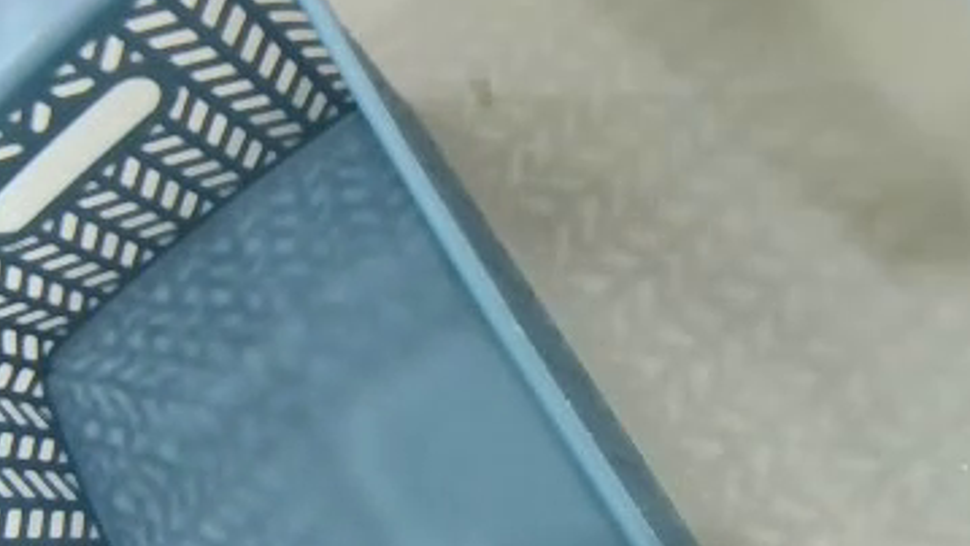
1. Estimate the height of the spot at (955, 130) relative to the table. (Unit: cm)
0.0cm.
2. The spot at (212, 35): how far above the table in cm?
8.6cm.
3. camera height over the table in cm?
32.9cm.
